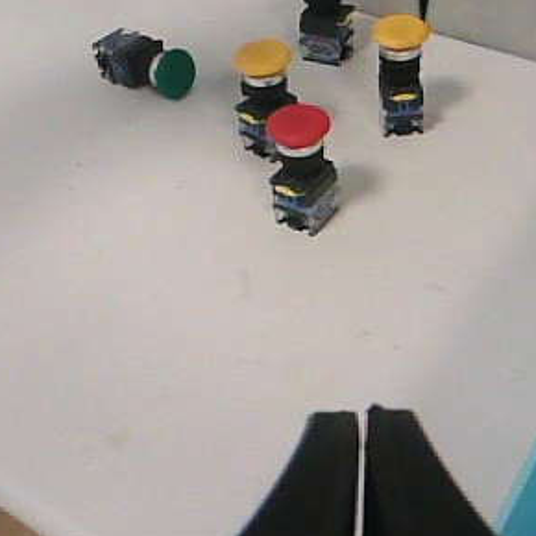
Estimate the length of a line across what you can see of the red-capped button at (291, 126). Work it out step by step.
True size ≈ 3.8 cm
Opposite edges: (267, 126), (329, 126)
Apparent size = 329 - 267 = 62 px
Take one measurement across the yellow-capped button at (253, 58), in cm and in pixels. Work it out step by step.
True size ≈ 3.8 cm
Opposite edges: (233, 58), (291, 58)
Apparent size = 291 - 233 = 58 px
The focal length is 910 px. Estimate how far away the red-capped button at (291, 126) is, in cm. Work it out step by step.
Depth = focal length × true size / apparent size = 910 × 3.8 / 62 = 55.8 cm
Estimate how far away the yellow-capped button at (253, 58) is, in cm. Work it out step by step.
Depth = focal length × true size / apparent size = 910 × 3.8 / 58 = 59.6 cm
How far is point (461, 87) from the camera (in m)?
0.70
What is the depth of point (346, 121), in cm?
67.4
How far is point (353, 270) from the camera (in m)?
0.56
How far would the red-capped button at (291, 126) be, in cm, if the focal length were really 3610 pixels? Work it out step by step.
Depth = focal length × true size / apparent size = 3610 × 3.8 / 62 = 221.3 cm
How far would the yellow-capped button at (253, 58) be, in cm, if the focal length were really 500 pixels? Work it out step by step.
Depth = focal length × true size / apparent size = 500 × 3.8 / 58 = 32.8 cm
